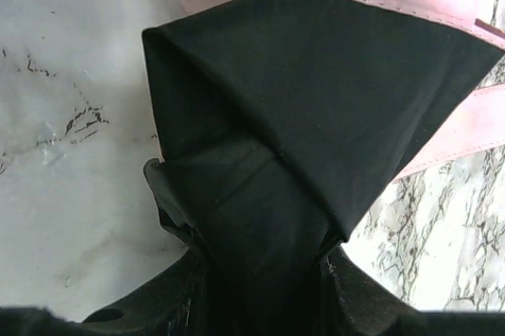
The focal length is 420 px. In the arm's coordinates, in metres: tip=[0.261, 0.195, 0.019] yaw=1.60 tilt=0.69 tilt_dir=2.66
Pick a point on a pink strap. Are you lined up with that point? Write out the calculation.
Pink strap: pixel (501, 115)
Where the gripper would land, going straight down: (257, 221)
Gap right in the picture ≈ 0.124 m
Gap up in the picture ≈ 0.034 m
Picture right, in the arm's axes = (cos(yaw), sin(yaw)) = (cos(1.60), sin(1.60)) = (-0.029, 1.000)
Picture up, in the arm's axes = (-sin(yaw), cos(yaw)) = (-1.000, -0.029)
Move = gap right × picture right + gap up × picture up = 0.124 × (-0.029, 1.000) + 0.034 × (-1.000, -0.029) = (-0.038, 0.123) m
Target = tip + move = (0.261, 0.195) + (-0.038, 0.123) = (0.223, 0.318) m
Length of the move = √((-0.038)² + 0.123²) = 0.129 m
Lined up (within 0.02 m)? 0.129 ≥ 0.02, so no
